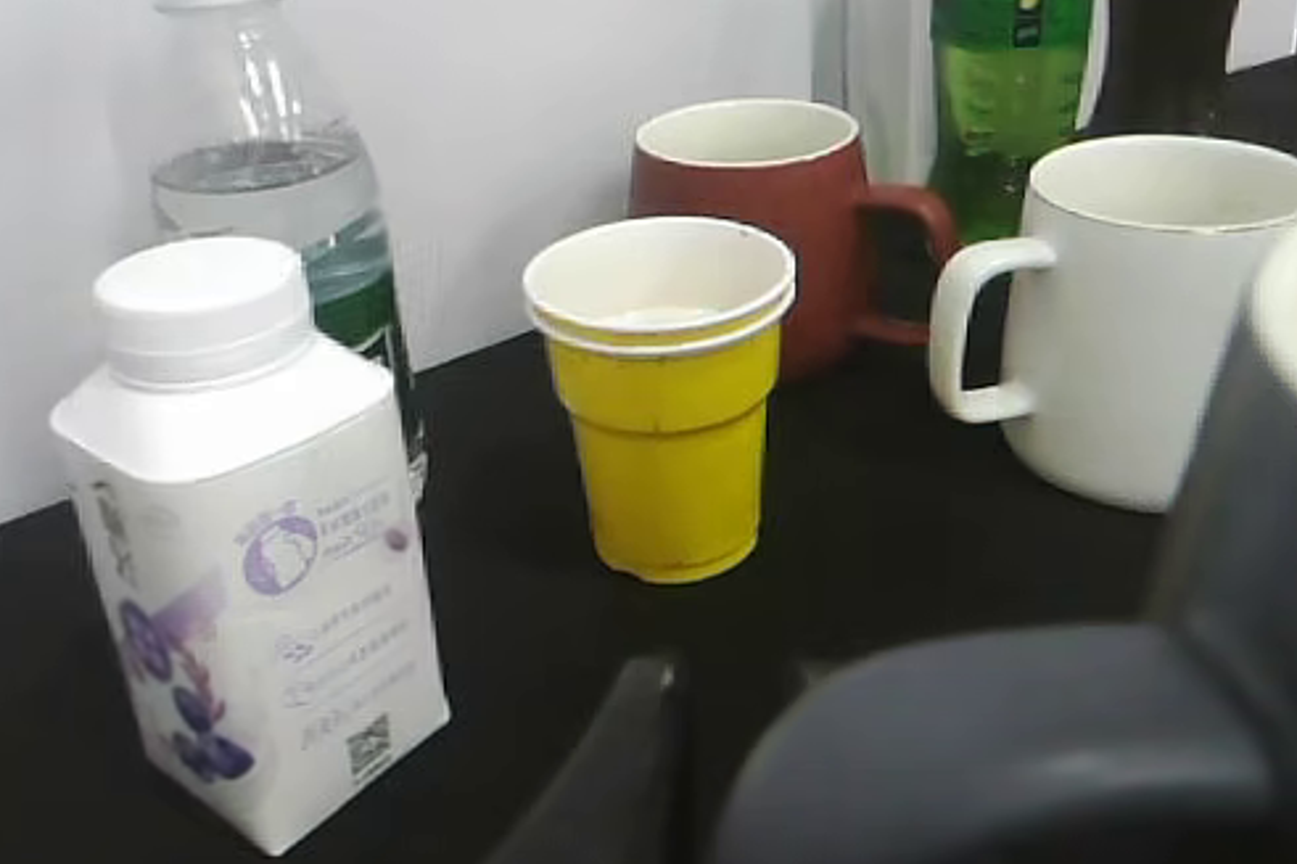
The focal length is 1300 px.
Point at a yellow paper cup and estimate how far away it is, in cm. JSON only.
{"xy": [711, 278], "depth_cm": 36.4}
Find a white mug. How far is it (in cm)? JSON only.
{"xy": [1153, 228], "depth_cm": 34.5}
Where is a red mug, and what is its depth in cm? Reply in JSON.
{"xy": [735, 173], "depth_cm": 41.6}
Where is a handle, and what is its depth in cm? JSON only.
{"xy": [994, 260], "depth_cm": 36.2}
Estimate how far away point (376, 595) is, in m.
0.278
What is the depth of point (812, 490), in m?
0.391
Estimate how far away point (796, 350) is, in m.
0.443
